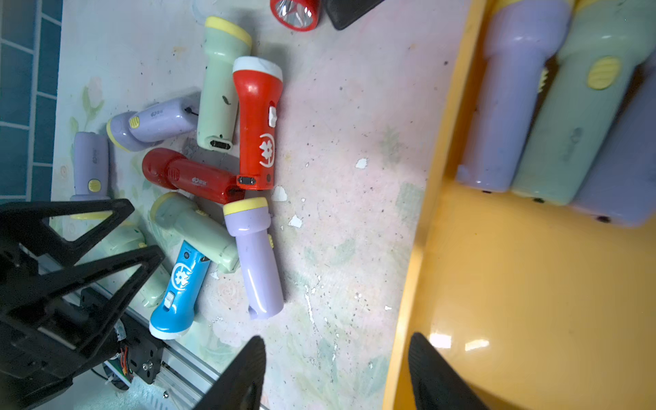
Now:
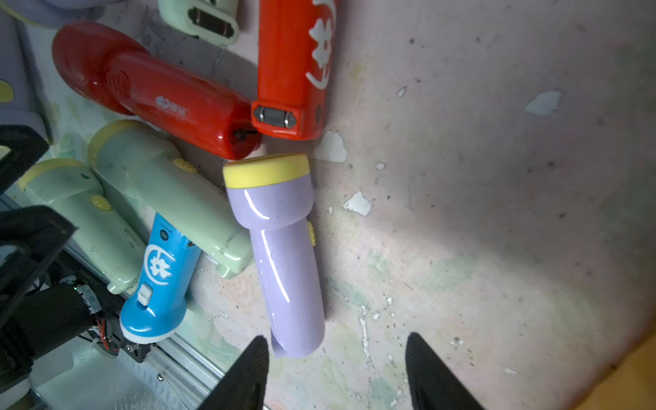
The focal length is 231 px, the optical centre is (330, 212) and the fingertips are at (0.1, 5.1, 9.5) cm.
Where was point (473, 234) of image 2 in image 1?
[350, 227]
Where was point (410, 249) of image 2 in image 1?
[324, 242]
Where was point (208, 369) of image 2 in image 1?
[206, 374]
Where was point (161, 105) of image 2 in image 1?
[194, 181]
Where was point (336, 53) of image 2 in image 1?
[277, 151]
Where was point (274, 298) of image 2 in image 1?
[251, 277]
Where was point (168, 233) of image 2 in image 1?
[189, 253]
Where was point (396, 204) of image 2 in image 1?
[313, 218]
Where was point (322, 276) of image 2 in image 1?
[280, 270]
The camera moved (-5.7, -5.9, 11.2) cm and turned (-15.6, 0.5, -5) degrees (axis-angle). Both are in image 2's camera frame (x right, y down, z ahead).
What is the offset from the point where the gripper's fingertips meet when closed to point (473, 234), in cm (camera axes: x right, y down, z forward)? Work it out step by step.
In image 1: (350, 227)
Lens distortion: small
Corrected for the turn = (350, 227) rotated by (15.6, -0.5, 5) degrees = (350, 165)
Shift in x = 350 - 473 = -123 px
Pixels from centre = 350 - 330 = 20 px
Depth = (focal length * move right - pixels from centre * move ahead) / shift = (231 * (-5.7) - 20 * 11.2) / (-123) = (-1316.7 - 224) / (-123) = -1540.7 / (-123) = 12.5 cm
Right of the camera = (x - centre x) * depth / focal length = (473 - 330) * 12.5 / 231 = 7.7 cm
Down from the camera = (y - centre y) * depth / focal length = (234 - 212) * 12.5 / 231 = 1.2 cm
From the fingertips = (right, down, depth) - fingertips = (7.7, 1.2, 12.5) - (0.1, 5.1, 9.5) = (7.6, -3.9, 3.0) cm
Is that point where the fingertips would close? no
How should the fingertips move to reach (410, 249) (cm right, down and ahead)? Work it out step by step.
In image 1: (324, 242)
Lens distortion: small
Corrected for the turn = (324, 242) rotated by (15.6, -0.5, 5) degrees = (322, 178)
Shift in x = 322 - 410 = -88 px
Pixels from centre = 322 - 330 = -8 px
Depth = (focal length * move right - pixels from centre * move ahead) / shift = (231 * (-5.7) - (-8) * 11.2) / (-88) = (-1316.7 - (-89.6)) / (-88) = -1227.1 / (-88) = 13.9 cm
Right of the camera = (x - centre x) * depth / focal length = (410 - 330) * 13.9 / 231 = 4.8 cm
Down from the camera = (y - centre y) * depth / focal length = (249 - 212) * 13.9 / 231 = 2.2 cm
From the fingertips = (right, down, depth) - fingertips = (4.8, 2.2, 13.9) - (0.1, 5.1, 9.5) = (4.7, -2.9, 4.4) cm
Is that point where the fingertips would close? no
